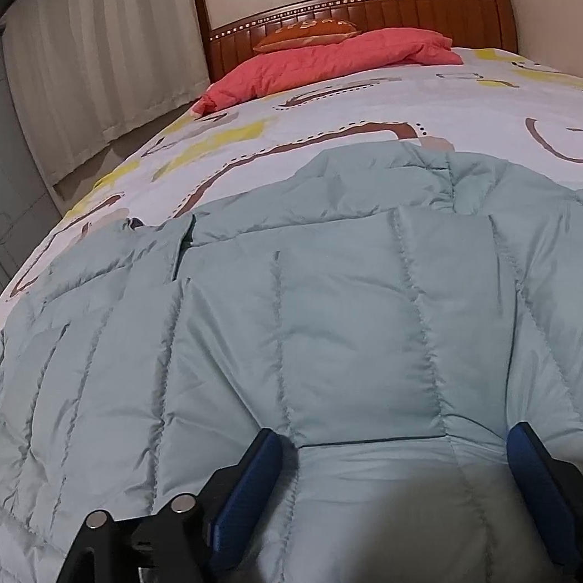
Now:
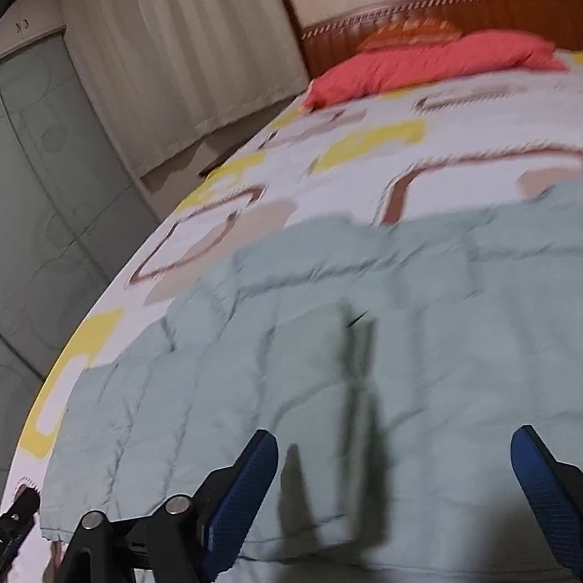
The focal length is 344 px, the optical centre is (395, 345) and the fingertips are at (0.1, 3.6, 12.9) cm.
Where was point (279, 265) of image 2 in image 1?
[65, 273]
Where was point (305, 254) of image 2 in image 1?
[86, 258]
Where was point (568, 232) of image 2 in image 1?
[298, 202]
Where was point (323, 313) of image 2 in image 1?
[73, 317]
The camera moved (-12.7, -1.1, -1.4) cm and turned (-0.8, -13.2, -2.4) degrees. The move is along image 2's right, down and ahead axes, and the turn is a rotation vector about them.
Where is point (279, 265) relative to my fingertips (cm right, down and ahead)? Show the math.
Same point in image 1: (65, 273)
Lens distortion: too large to triangulate
Estimated depth ≈ 24.3 cm
Right of the camera ≈ -8.8 cm
Down from the camera ≈ -6.0 cm
From the fingertips = (right, down, depth) - fingertips = (-8.8, -6.0, 24.3) - (0.1, 3.6, 12.9) = (-8.9, -9.6, 11.4) cm
Would the fingertips close on that exact spot? no
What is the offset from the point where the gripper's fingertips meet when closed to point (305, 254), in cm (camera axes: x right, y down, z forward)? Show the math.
Same point in image 1: (86, 258)
Lens distortion: too large to triangulate
Estimated depth ≈ 24.0 cm
Right of the camera ≈ -6.6 cm
Down from the camera ≈ -6.6 cm
From the fingertips = (right, down, depth) - fingertips = (-6.6, -6.6, 24.0) - (0.1, 3.6, 12.9) = (-6.7, -10.2, 11.1) cm
Would the fingertips close on that exact spot? no
